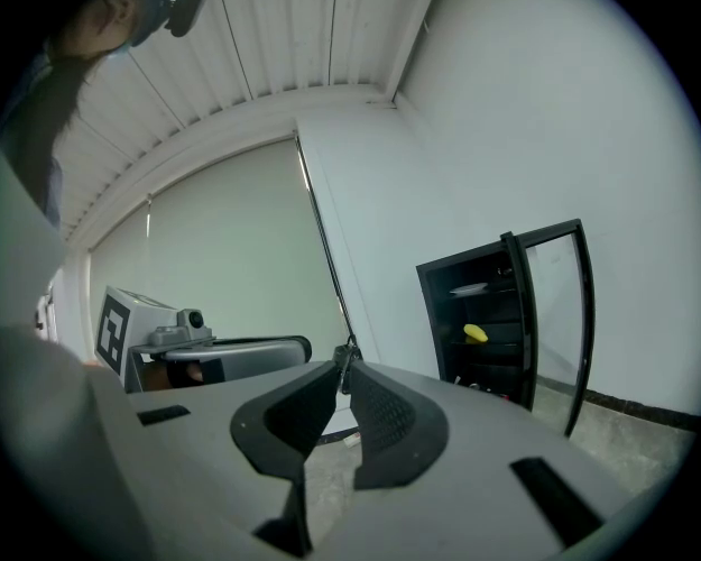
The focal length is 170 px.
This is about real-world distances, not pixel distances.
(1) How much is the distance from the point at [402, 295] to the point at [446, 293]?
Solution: About 38.7 cm, straight-line.
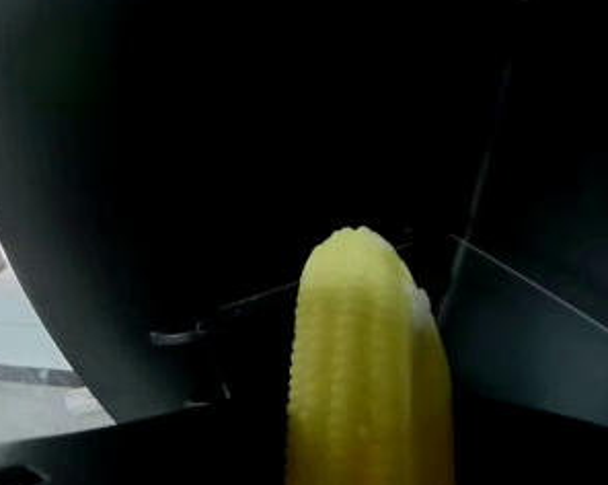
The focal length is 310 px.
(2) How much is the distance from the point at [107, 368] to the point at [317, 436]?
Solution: About 13.5 cm, straight-line.
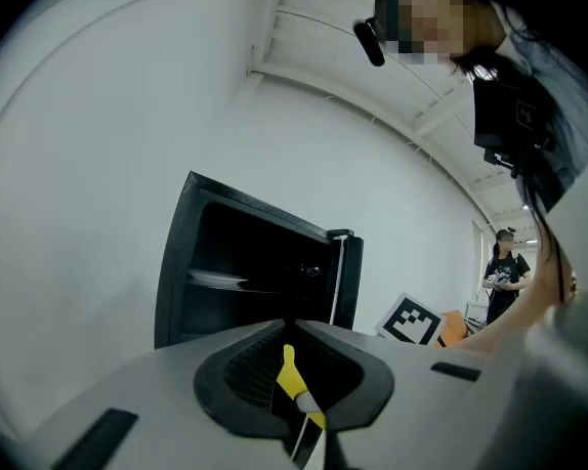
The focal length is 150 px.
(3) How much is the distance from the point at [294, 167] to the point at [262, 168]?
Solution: About 23.7 cm, straight-line.
